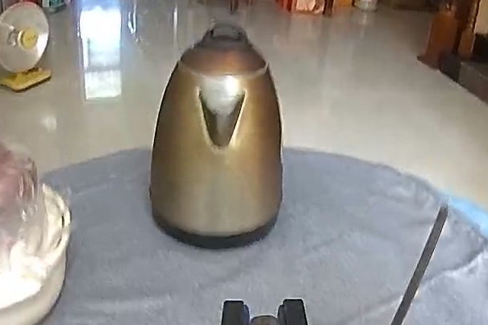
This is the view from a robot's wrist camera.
Horizontal move in the image needed to bring the white bowl at (20, 297) to the brass-coloured kettle: right.
The way the white bowl at (20, 297) must go, vertically in the frame, to land at the brass-coloured kettle is up.
